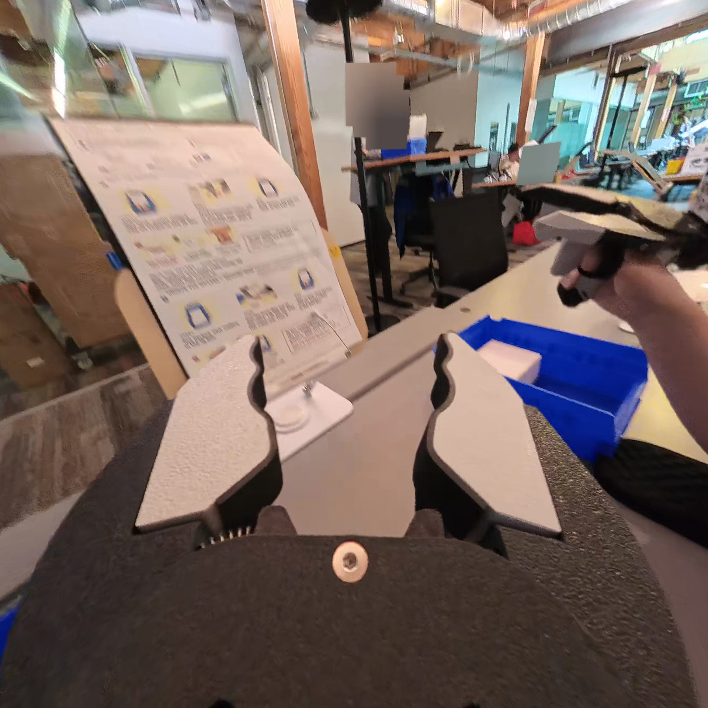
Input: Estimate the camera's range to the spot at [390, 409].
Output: The spot at [390, 409] sits about 59.0 cm away.
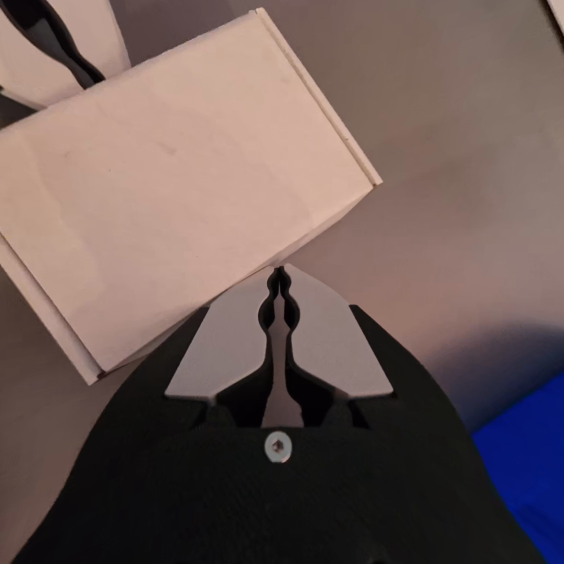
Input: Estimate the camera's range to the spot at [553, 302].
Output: The spot at [553, 302] sits about 19.1 cm away.
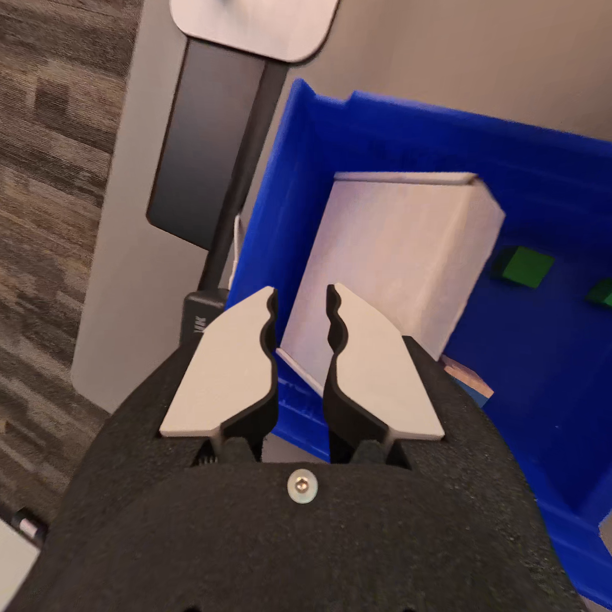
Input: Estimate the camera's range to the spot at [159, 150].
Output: The spot at [159, 150] sits about 28.4 cm away.
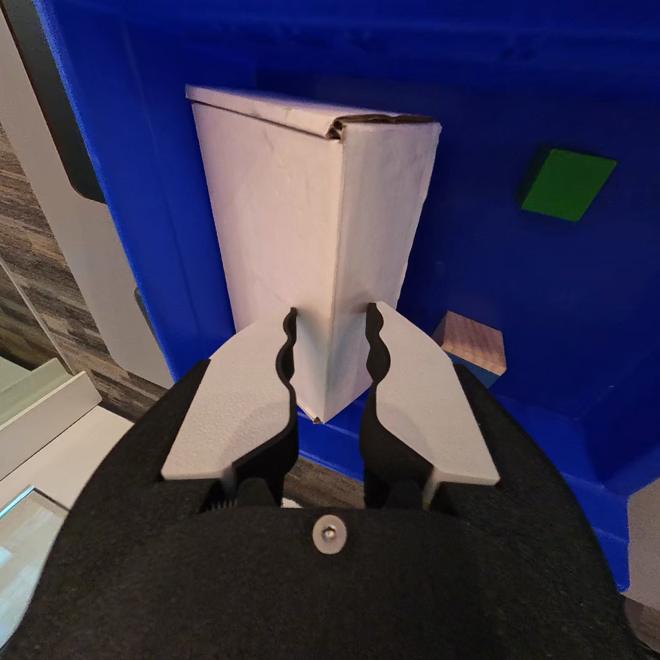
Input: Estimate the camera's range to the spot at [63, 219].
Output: The spot at [63, 219] sits about 31.2 cm away.
